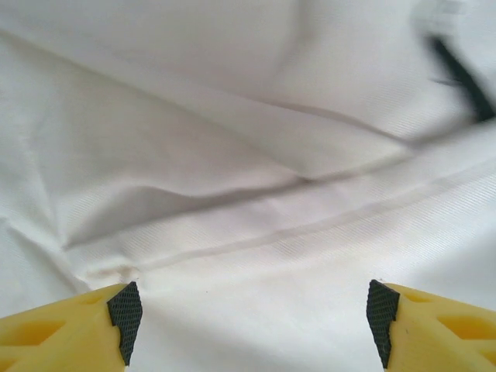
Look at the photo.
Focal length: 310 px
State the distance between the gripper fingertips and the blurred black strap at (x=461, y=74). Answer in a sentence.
The gap between the jaw tips and the blurred black strap at (x=461, y=74) is about 15.0 cm.
